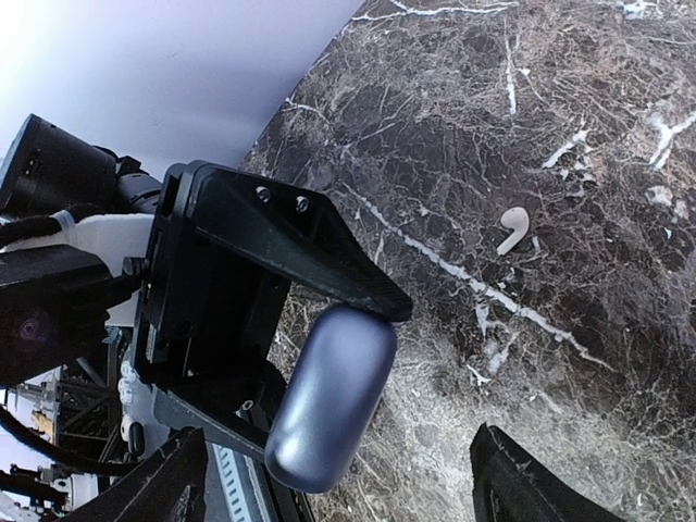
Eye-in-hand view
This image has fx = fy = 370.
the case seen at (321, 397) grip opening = 26 mm
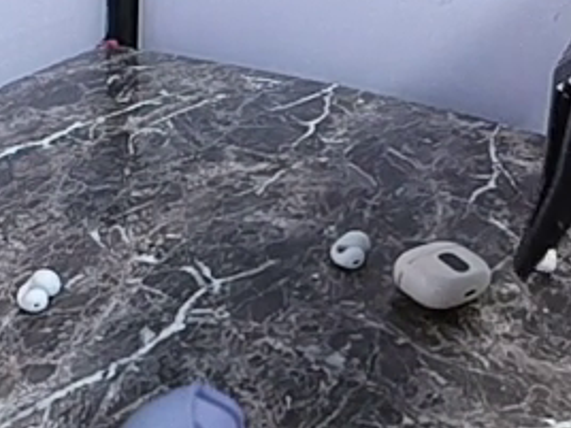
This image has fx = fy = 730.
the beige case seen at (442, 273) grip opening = 56 mm
